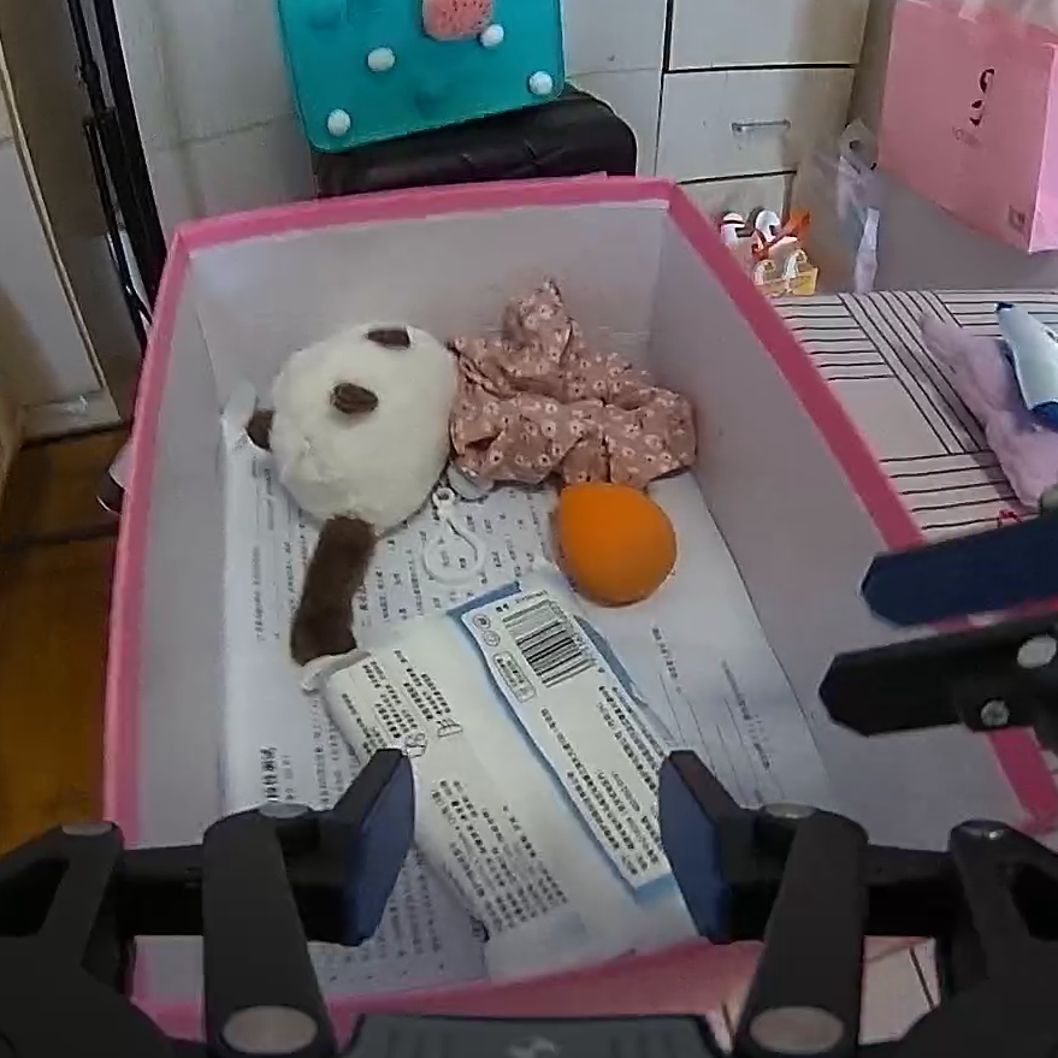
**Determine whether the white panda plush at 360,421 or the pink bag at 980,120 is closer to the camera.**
The white panda plush is closer to the camera.

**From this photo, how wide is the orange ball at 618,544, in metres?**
Maybe 0.044 m.

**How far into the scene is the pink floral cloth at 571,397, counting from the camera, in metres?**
Its depth is about 0.364 m.

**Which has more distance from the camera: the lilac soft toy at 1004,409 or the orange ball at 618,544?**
The lilac soft toy is deeper.

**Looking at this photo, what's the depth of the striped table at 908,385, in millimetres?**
Roughly 434 mm from the viewpoint.

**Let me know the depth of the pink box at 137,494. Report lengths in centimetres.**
Maybe 22.6 cm.

